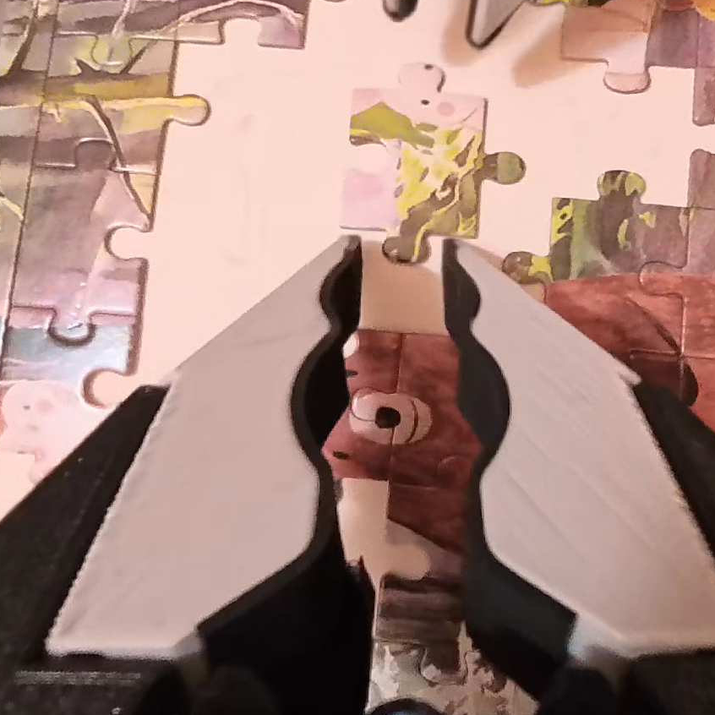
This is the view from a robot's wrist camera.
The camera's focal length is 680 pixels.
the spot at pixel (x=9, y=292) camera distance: 7 inches
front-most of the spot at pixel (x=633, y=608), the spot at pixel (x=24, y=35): the spot at pixel (x=633, y=608)
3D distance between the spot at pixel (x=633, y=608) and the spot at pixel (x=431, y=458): 4 inches
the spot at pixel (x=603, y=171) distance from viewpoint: 6 inches
